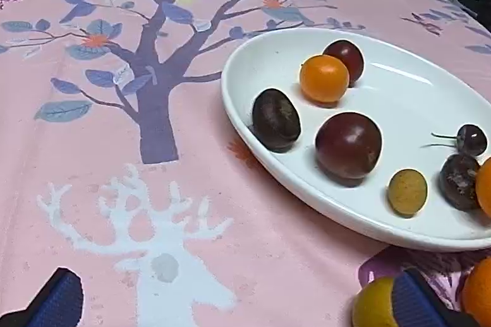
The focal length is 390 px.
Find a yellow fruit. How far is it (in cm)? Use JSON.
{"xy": [373, 319], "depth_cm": 15.6}
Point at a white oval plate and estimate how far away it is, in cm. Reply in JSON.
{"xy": [404, 93], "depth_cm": 34.3}
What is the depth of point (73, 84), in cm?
29.0
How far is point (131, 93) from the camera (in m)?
0.291
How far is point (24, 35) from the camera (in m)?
0.340
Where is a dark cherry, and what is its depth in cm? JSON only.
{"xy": [344, 51], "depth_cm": 31.8}
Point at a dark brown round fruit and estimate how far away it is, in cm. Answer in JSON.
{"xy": [348, 142], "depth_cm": 22.3}
